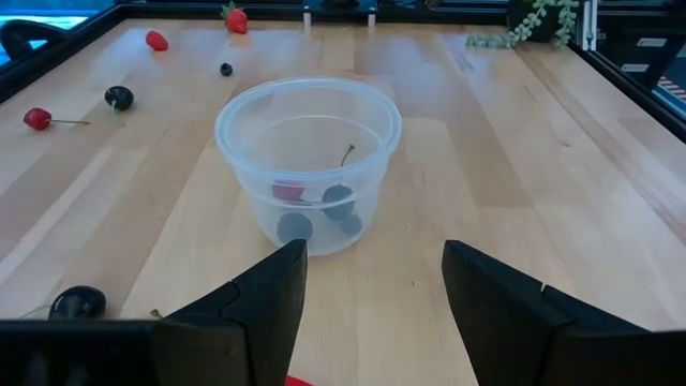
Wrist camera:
**Question:** Which way should I slide the crop box to centre the shrivelled dark fruit at pixel x=225, y=69, right or left?
**Answer:** left

**Question:** If this photo were rotated 180 degrees, which would then sit nearer the bottom edge, the shrivelled dark fruit at pixel x=225, y=69 or the dark wrinkled round fruit at pixel x=294, y=228?
**Answer:** the shrivelled dark fruit

